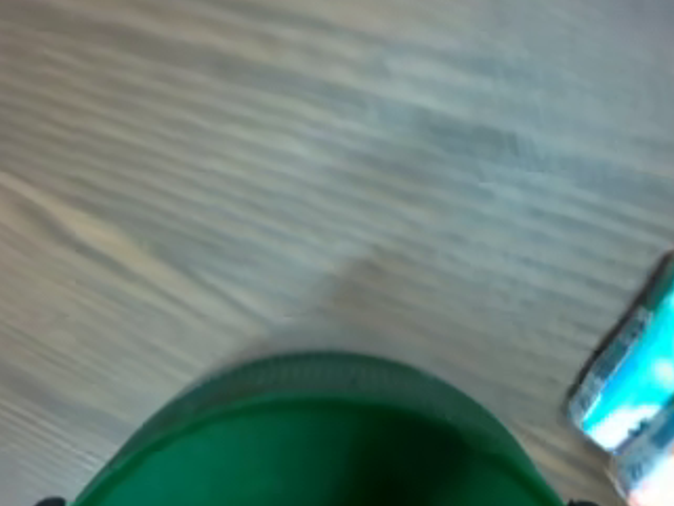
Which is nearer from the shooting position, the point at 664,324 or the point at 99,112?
the point at 664,324

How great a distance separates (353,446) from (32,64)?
253mm

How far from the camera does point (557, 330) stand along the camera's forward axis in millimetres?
256

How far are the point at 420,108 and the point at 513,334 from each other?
92 millimetres

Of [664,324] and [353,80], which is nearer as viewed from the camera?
[664,324]

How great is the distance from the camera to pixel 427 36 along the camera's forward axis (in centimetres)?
25.7

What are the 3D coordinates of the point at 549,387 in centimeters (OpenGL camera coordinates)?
(8.1, -5.1, -25.7)

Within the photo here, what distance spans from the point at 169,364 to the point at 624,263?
180 millimetres

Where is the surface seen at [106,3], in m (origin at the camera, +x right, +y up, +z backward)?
(-0.089, 0.096, -0.267)

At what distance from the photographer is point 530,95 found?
0.834 feet

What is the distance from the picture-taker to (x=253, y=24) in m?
0.26

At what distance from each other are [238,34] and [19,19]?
87 mm

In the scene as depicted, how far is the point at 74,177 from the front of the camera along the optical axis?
271mm

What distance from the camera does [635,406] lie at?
0.23 meters

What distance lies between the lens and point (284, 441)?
0.07m

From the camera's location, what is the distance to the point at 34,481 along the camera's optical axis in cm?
27.8

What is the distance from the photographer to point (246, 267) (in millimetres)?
266

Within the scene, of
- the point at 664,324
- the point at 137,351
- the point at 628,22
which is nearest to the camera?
the point at 664,324

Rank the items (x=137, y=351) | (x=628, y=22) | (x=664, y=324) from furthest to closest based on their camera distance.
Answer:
(x=137, y=351)
(x=628, y=22)
(x=664, y=324)

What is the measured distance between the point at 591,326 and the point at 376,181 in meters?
0.10

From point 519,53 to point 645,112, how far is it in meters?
0.05

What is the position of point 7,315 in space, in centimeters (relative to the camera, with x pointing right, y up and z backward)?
(-13.4, -2.6, -27.6)
